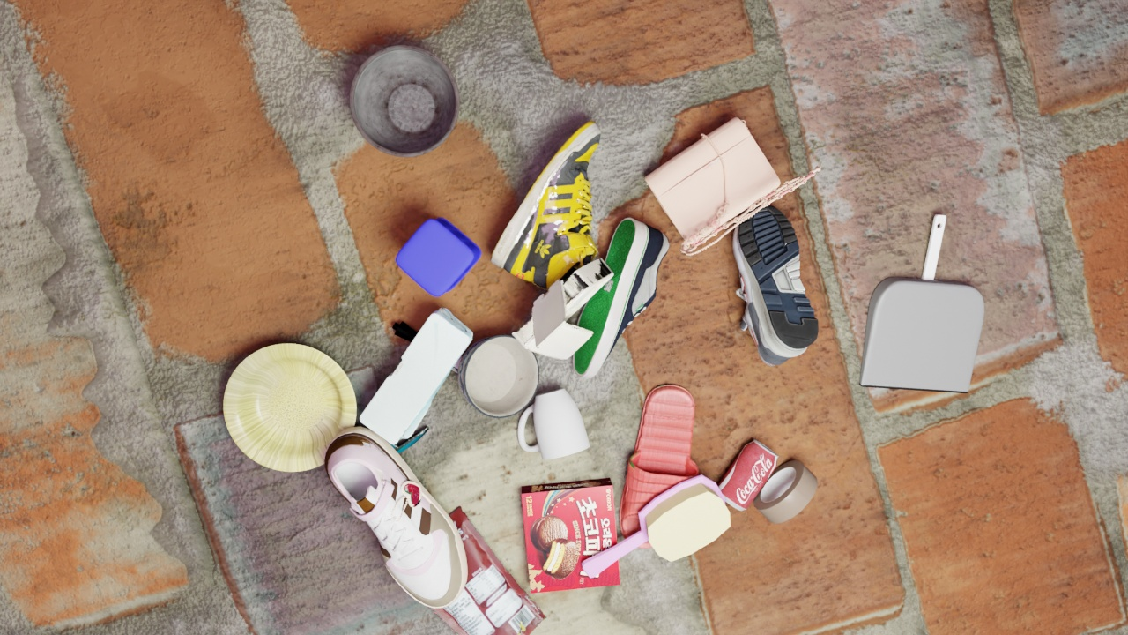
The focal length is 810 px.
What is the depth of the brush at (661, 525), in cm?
115.3
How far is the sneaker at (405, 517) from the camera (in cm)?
111.1
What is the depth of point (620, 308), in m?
1.103
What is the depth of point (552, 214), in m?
1.072
